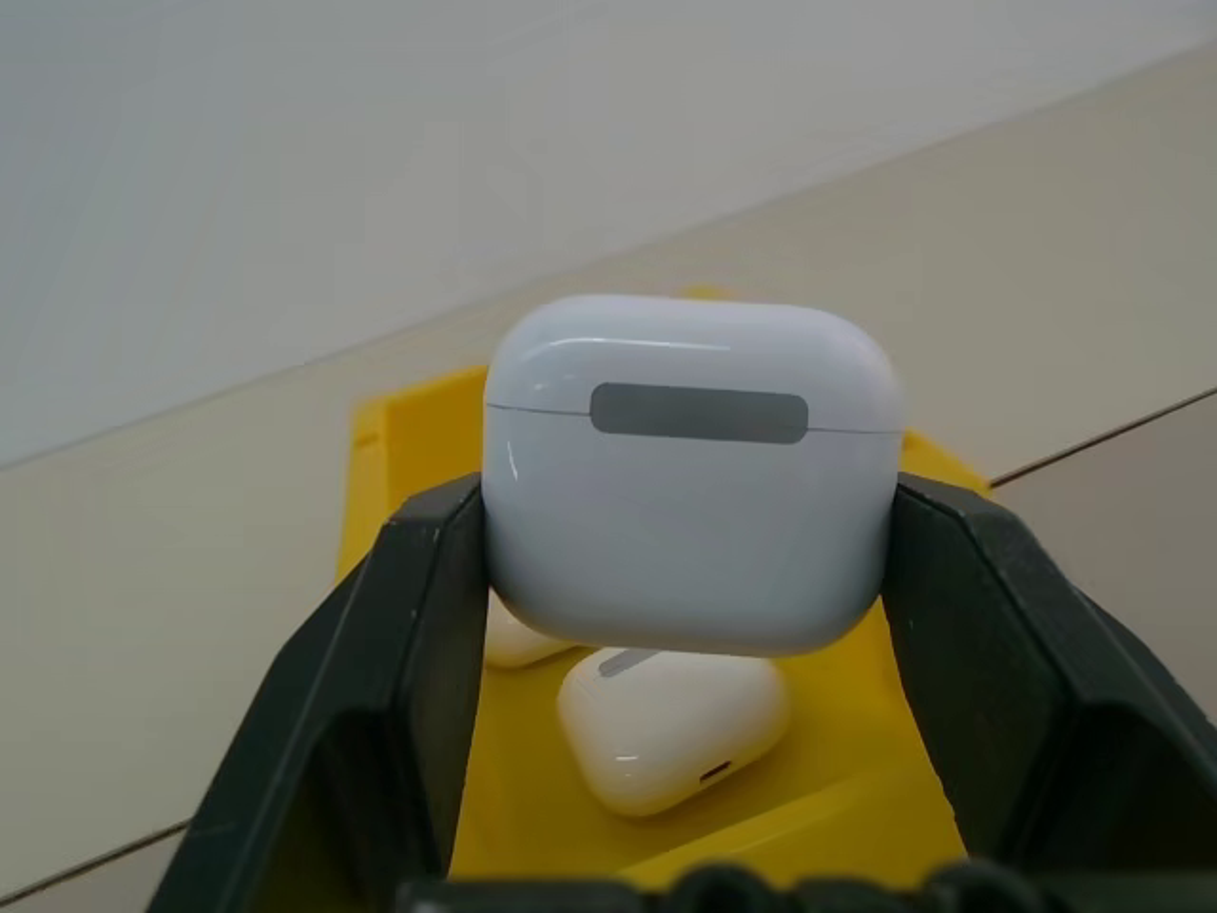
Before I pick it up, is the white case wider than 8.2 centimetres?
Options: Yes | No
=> No
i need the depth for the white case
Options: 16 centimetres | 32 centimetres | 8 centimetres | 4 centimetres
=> 8 centimetres
